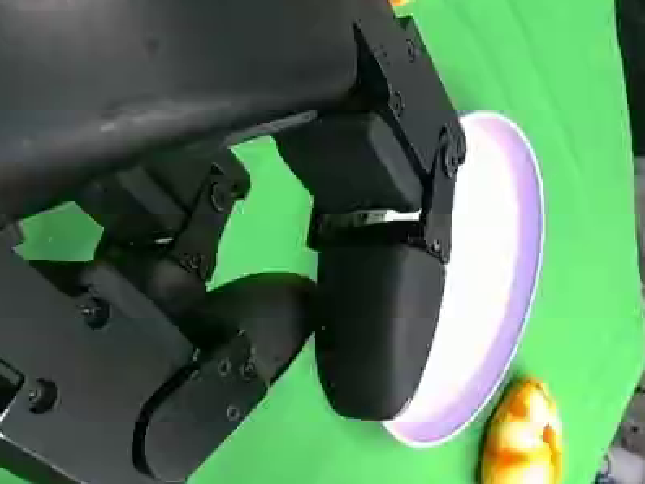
Estimate depth: the surface at 488,439. A rough figure will do.
Answer:
Roughly 48 cm from the viewpoint.
Distance of the surface at 522,400 from the lens? A rough figure will do.
Answer:
48 cm or so.
What's the straight distance from the surface at 445,476 over to the surface at 522,400? A rough figure will do.
Answer:
8 cm
The surface at 642,341 is how far from the camera? A rough figure will do.
Answer:
81 cm, roughly.
